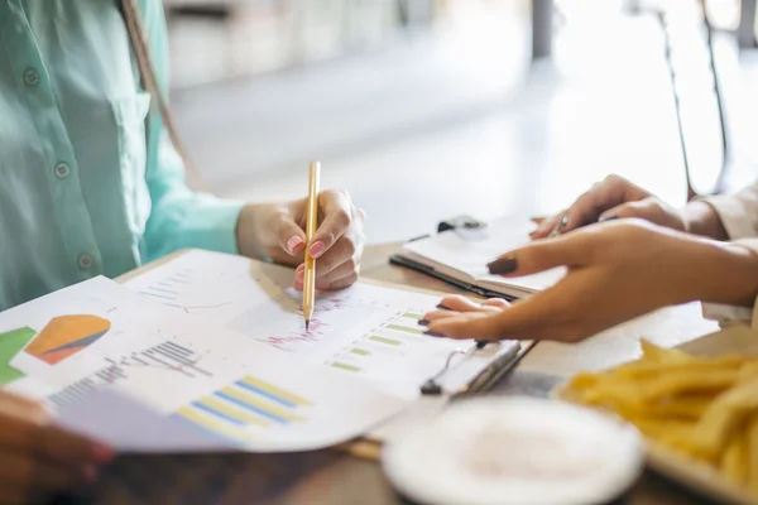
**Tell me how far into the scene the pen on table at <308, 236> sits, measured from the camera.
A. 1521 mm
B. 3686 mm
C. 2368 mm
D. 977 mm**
D.

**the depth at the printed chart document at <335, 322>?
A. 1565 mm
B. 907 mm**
B.

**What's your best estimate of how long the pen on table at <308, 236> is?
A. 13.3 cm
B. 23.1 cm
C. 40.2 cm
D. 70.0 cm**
A.

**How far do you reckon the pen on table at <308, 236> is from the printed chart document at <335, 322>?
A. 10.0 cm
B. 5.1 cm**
A.

